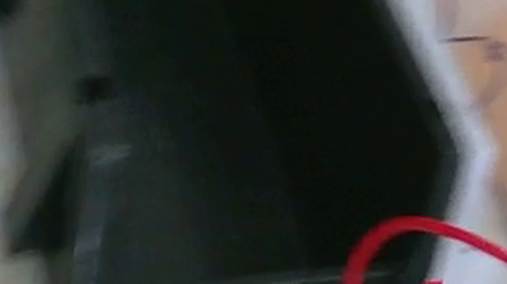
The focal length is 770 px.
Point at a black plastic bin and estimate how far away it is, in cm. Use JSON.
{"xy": [226, 109], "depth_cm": 29.6}
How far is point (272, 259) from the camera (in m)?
0.274
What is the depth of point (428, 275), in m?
0.246
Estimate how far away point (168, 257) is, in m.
0.251
